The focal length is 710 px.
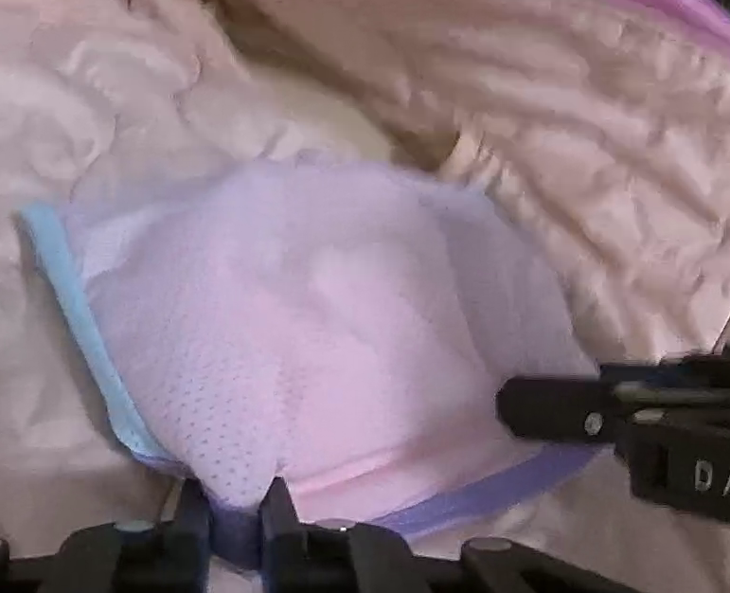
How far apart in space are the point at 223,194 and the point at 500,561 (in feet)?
0.477

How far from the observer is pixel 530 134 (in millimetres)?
350

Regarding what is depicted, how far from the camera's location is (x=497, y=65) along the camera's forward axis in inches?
12.72

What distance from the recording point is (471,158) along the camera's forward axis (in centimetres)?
31.8

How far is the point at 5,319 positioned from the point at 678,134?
0.319 metres

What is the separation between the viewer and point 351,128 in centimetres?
34.0

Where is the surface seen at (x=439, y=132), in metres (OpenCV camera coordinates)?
(0.037, -0.078, 0.335)

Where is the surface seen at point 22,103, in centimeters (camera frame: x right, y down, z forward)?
(-13.4, -7.9, 25.3)

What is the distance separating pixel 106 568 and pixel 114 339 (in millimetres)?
94

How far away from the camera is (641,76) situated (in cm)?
31.3

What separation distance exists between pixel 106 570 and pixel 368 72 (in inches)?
12.19

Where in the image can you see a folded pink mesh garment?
(313, 340)

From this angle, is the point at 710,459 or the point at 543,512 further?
the point at 543,512

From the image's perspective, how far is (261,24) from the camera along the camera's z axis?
353 millimetres

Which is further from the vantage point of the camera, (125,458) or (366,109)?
(366,109)

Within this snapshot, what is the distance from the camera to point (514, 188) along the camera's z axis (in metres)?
0.308

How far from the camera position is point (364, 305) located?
0.199m

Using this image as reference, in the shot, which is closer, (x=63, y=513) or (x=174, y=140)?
(x=63, y=513)
